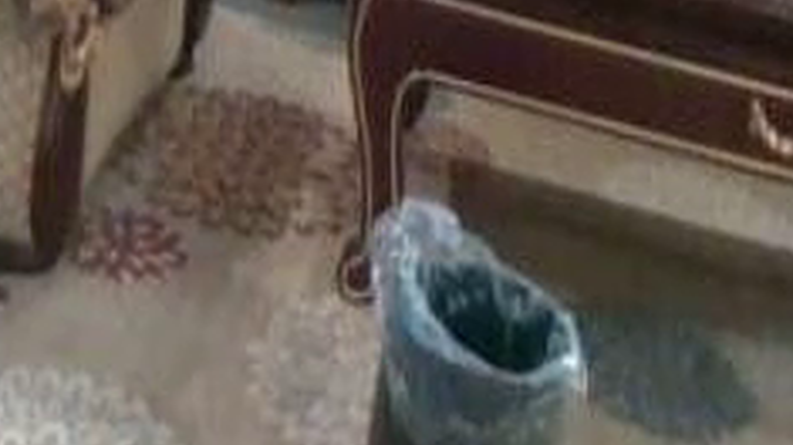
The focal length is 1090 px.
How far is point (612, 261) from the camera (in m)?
2.157
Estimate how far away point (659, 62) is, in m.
1.677
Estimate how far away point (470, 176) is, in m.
2.345
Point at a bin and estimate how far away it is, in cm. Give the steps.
Pixel: (463, 443)
Edges: (372, 413), (563, 429)
Size in the image = sqrt((563 - 372)**2 + (429 - 413)**2) = 192 px
True size ~ 22.4 cm
Depth = focal length * true size / size in the image = 1090 * 22.4 / 192 = 127.2 cm
